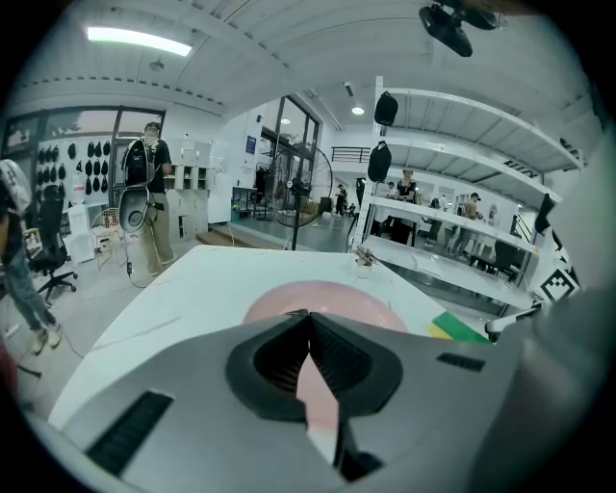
Range to the plate near x=326, y=297, in m? Just the number. 0.29
Could you estimate how far point x=212, y=304 is from the camera, in m? Just the number. 0.23
By what amount is point x=257, y=173 deeper than point x=374, y=231, in m? Just the number. 1.78
Point x=398, y=307 is how far from the camera, in m? Just the number. 0.29
Depth to point x=329, y=259, please. In m, please. Just the number. 0.51
does point x=268, y=156 sit further than 3.3 m away from the lens yes
Tell me if point x=269, y=242 is nearer to the camera than 3 m. yes
